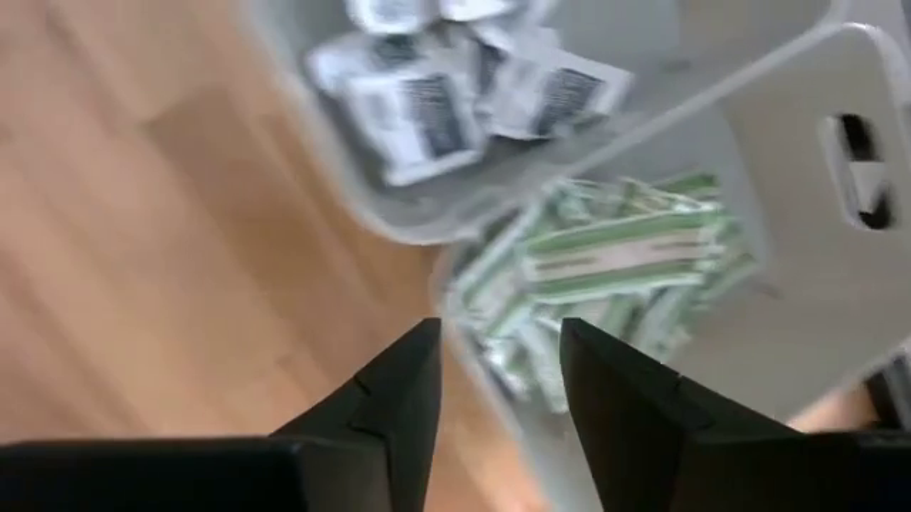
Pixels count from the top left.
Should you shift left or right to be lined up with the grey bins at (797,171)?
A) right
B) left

A

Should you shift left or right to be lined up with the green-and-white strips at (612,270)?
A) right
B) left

A

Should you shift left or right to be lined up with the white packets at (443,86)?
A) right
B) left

B

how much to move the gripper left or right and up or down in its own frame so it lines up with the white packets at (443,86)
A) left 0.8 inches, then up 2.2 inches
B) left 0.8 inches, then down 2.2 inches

A

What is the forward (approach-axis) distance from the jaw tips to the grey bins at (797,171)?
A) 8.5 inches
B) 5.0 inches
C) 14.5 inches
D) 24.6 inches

B

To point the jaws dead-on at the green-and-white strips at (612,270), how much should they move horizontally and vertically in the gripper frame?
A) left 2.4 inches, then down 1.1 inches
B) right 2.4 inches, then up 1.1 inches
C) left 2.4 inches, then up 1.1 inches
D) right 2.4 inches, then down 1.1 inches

D

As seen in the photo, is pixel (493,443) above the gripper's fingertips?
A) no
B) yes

A

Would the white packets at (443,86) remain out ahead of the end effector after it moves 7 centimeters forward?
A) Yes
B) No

A

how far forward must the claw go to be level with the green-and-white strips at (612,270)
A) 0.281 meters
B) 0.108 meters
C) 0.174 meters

B

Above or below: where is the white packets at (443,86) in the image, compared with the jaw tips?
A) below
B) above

B

